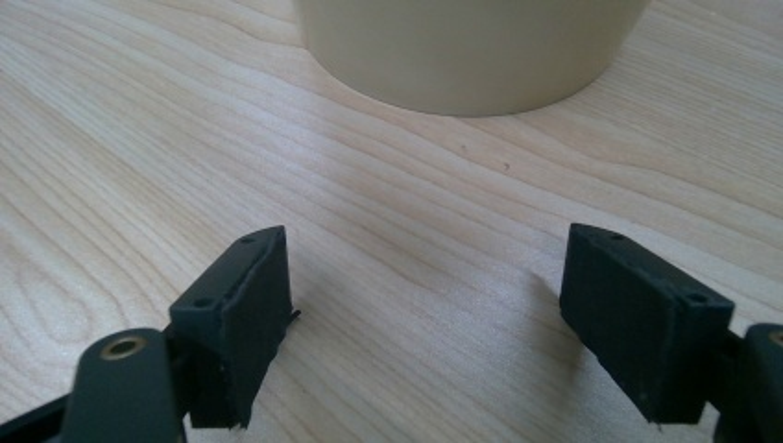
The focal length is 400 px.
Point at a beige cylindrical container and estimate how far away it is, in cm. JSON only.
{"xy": [455, 58], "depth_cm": 11.8}
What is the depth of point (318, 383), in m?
0.096
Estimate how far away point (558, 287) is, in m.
0.108
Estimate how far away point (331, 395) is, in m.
0.094
